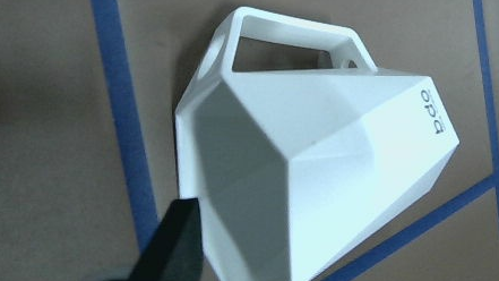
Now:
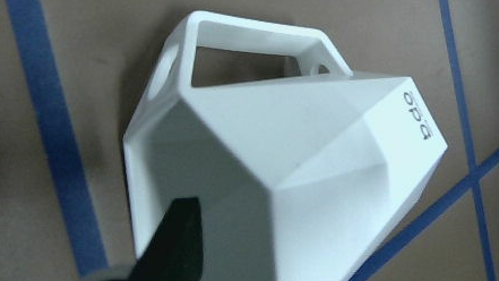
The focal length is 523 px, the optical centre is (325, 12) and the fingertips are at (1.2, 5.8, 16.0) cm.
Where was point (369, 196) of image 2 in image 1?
[376, 175]
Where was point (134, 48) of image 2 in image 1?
[189, 35]
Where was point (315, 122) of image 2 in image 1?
[333, 109]
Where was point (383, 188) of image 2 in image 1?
[389, 170]
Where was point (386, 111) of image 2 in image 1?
[401, 105]
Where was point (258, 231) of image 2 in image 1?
[276, 193]
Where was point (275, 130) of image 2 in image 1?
[298, 113]
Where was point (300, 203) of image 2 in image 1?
[313, 174]
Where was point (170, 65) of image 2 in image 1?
[217, 51]
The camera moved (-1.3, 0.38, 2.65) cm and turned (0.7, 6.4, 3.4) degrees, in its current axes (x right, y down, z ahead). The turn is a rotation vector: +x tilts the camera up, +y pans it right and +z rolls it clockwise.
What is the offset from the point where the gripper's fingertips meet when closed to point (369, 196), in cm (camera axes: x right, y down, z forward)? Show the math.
In image 1: (376, 175)
Lens distortion: small
Without the rotation = (376, 175) rotated by (-0.7, -6.4, -3.4) degrees = (327, 180)
Shift in x = 327 - 369 = -42 px
Pixels from centre = 327 - 325 = 2 px
Depth = (focal length · move right - pixels from centre · move ahead) / shift = (523 · (-1.3) - 2 · 2.65) / (-42) = (-679.9 - 5.3) / (-42) = -685.2 / (-42) = 16.3 cm
Right of the camera = (x - centre x) · depth / focal length = (369 - 325) · 16.3 / 523 = 1.4 cm
Down from the camera = (y - centre y) · depth / focal length = (196 - 12) · 16.3 / 523 = 5.7 cm
From the fingertips = (right, down, depth) - fingertips = (1.4, 5.7, 16.3) - (1.2, 5.8, 16.0) = (0.2, -0.1, 0.3) cm
Between the fingers? yes
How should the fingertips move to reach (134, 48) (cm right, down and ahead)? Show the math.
In image 1: (189, 35)
Lens distortion: small
Without the rotation = (189, 35) rotated by (-0.7, -6.4, -3.4) degrees = (126, 52)
Shift in x = 126 - 134 = -8 px, too small to triangulate
Depth ≈ 19.2 cm
Right of the camera = (x - centre x) · depth / focal length = (134 - 325) · 19.2 / 523 = -7.0 cm
Down from the camera = (y - centre y) · depth / focal length = (48 - 12) · 19.2 / 523 = 1.3 cm
From the fingertips = (right, down, depth) - fingertips = (-7.0, 1.3, 19.2) - (1.2, 5.8, 16.0) = (-8.2, -4.5, 3.2) cm
Between the fingers? no
